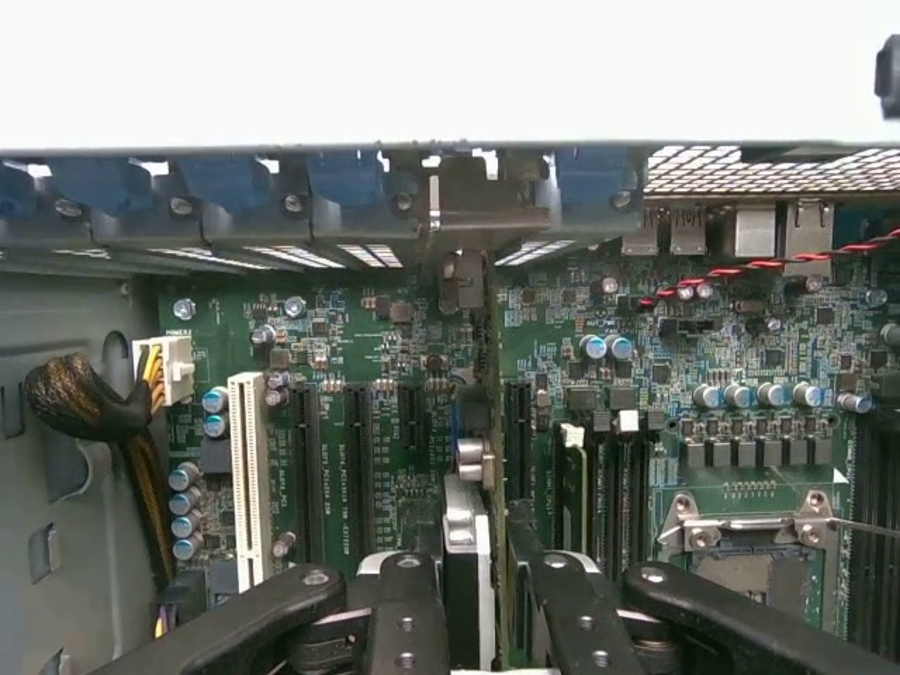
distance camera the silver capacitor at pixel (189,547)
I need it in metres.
From the viewpoint of this photo, the silver capacitor at pixel (189,547) is 0.210 metres away.
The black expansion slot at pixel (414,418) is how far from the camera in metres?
In camera coordinates, the black expansion slot at pixel (414,418) has a depth of 0.211 metres.
